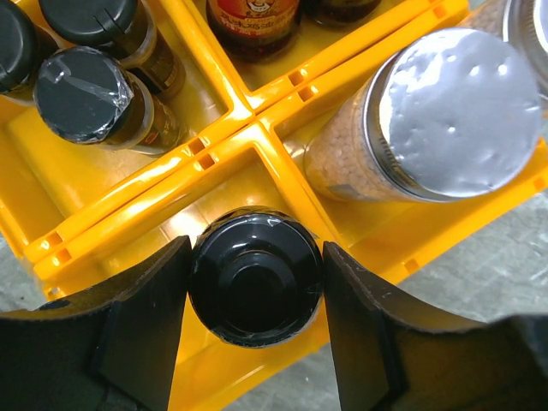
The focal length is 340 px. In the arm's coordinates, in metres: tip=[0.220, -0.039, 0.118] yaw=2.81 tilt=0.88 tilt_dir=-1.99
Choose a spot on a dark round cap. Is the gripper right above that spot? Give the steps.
Dark round cap: pixel (255, 288)
Where the gripper would land: (259, 247)
Error right in the image ≈ -0.003 m
Error up in the image ≈ -0.012 m
Image right, in the arm's axes = (cos(yaw), sin(yaw)) = (cos(2.81), sin(2.81)) = (-0.946, 0.326)
Image up, in the arm's axes = (-sin(yaw), cos(yaw)) = (-0.326, -0.946)
Move = error right · image right + error up · image up = -0.003 · (-0.946, 0.326) + (-0.012) · (-0.326, -0.946) = (0.007, 0.010) m
Goal = tip + move = (0.220, -0.039) + (0.007, 0.010) = (0.227, -0.029) m
Length of the move = √(0.007² + 0.010²) = 0.012 m
Lined up (within 0.02 m)? 0.012 < 0.02, so yes
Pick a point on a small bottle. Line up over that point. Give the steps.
Small bottle: pixel (92, 102)
Where the gripper would land: (259, 247)
Error right in the image ≈ -0.072 m
Error up in the image ≈ 0.061 m
Image right, in the arm's axes = (cos(yaw), sin(yaw)) = (cos(2.81), sin(2.81)) = (-0.946, 0.326)
Image up, in the arm's axes = (-sin(yaw), cos(yaw)) = (-0.326, -0.946)
Move = error right · image right + error up · image up = -0.072 · (-0.946, 0.326) + 0.061 · (-0.326, -0.946) = (0.048, -0.081) m
Goal = tip + move = (0.220, -0.039) + (0.048, -0.081) = (0.268, -0.120) m
Length of the move = √(0.048² + (-0.081)²) = 0.094 m
Lined up to begin with (within 0.02 m)? 0.094 ≥ 0.02, so no
